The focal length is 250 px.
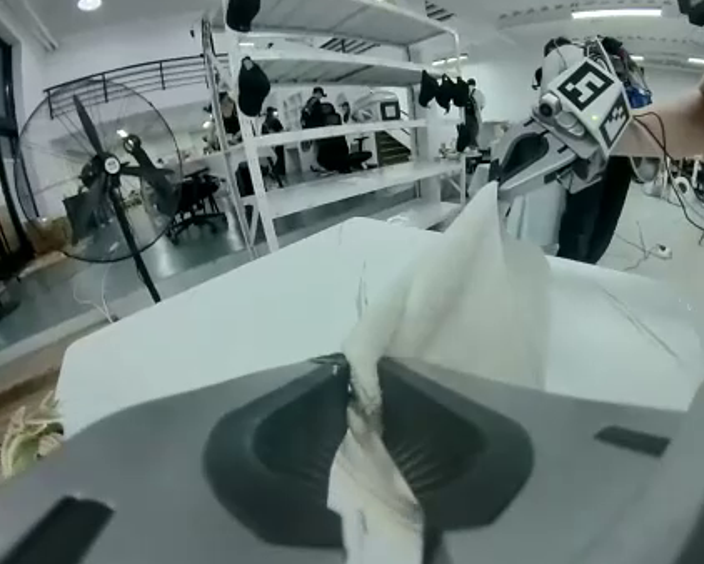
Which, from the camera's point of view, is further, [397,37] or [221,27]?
[397,37]

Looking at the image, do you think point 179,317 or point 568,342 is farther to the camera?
point 179,317

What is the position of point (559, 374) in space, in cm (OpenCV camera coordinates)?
(19.4, 9.6, 19.7)

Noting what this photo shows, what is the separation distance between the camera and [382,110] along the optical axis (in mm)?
1533

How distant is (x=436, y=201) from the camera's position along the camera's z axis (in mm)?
2653

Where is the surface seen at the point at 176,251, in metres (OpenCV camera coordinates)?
(-1.554, -0.225, 1.968)

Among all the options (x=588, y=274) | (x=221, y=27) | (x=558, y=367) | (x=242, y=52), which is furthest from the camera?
(x=221, y=27)

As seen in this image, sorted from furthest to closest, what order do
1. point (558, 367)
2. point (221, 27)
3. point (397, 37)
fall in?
point (397, 37) → point (221, 27) → point (558, 367)

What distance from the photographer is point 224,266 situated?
172.6 centimetres

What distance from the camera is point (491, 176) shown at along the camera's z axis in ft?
0.881

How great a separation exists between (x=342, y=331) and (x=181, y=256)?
2105 millimetres

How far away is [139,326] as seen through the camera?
34.3 cm

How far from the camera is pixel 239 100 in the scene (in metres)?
0.870

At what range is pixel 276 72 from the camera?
1.157 m

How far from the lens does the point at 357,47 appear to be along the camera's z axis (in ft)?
14.644

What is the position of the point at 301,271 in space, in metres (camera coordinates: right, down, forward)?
(-0.090, -0.018, 0.444)

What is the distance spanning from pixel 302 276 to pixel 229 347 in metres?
0.177

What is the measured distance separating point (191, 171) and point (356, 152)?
1.813 meters

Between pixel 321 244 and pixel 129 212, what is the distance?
1037 millimetres

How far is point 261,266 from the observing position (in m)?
0.483

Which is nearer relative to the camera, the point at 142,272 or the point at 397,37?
the point at 142,272

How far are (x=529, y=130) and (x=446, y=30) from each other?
2.281 metres

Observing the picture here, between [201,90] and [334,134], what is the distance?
247.43 inches
